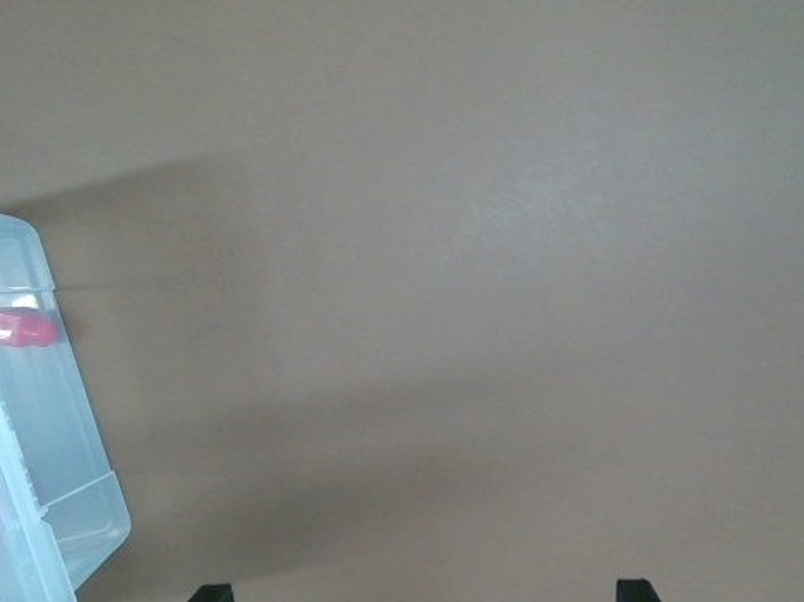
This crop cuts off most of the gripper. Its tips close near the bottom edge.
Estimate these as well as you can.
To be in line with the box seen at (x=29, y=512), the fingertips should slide 307mm left.
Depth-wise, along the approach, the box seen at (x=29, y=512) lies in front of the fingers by 296mm.
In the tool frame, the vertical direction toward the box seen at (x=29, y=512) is down.
